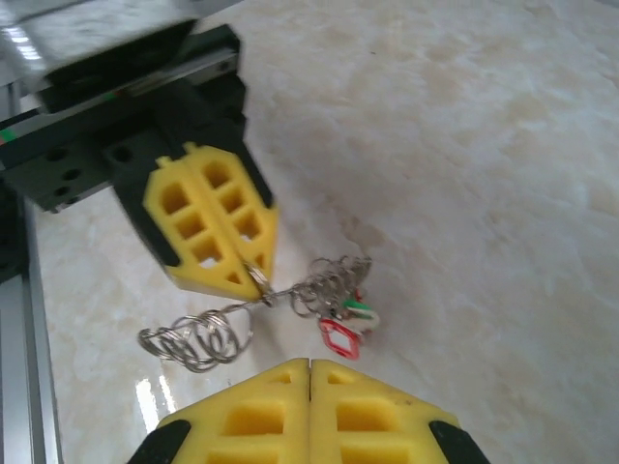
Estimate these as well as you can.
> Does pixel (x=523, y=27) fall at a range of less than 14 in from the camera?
No
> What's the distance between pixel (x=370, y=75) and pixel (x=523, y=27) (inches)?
7.8 in
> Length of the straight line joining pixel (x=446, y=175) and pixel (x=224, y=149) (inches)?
10.2 in
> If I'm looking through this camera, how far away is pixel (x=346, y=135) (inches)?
15.9 in
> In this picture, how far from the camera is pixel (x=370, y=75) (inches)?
18.0 in
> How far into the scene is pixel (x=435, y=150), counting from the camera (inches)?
14.6 in
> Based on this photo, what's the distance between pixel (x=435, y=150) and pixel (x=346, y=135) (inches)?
3.7 in
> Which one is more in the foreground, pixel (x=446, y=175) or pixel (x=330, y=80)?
Pixel (x=446, y=175)
